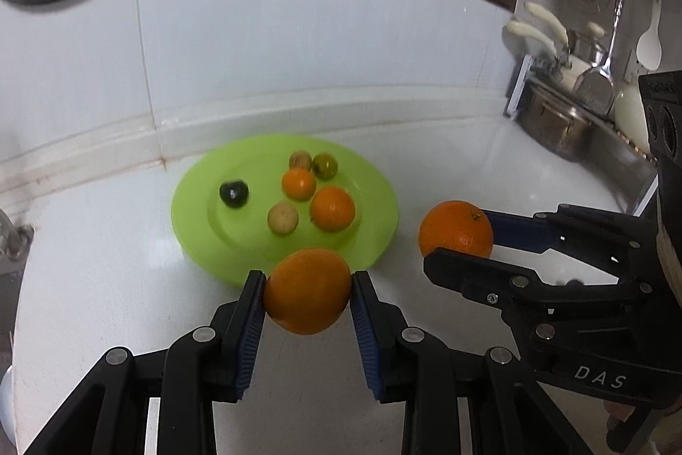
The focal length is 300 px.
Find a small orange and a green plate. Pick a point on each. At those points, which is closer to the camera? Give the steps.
Small orange: pixel (453, 225), depth: about 13.1 cm
Green plate: pixel (226, 240), depth: about 25.2 cm
Compare the depths: 13.1 < 25.2
Answer: small orange
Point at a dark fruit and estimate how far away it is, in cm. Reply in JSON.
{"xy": [234, 194], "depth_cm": 27.6}
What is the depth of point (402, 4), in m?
0.342
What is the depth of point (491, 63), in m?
0.480
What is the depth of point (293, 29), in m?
0.321
